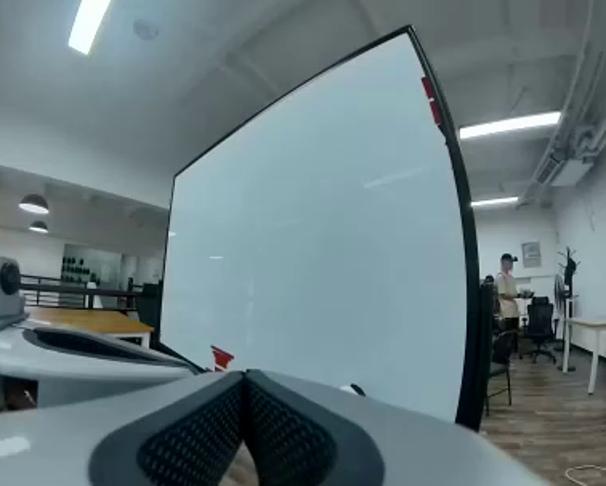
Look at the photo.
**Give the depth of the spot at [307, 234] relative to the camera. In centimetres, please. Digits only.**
59.7

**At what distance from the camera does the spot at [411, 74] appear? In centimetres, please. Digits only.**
47.2

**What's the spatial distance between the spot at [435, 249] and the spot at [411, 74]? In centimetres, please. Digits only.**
37.5

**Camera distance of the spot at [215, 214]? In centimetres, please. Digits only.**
87.1

